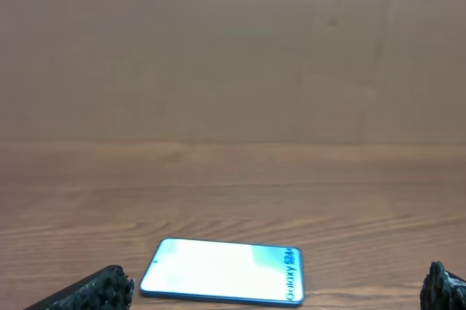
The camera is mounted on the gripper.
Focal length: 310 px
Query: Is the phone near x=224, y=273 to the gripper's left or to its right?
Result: Left
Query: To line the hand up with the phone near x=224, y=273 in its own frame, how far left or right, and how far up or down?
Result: 5.7 cm left / 15.9 cm down
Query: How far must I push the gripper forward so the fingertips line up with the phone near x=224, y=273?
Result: Roughly 16.8 cm
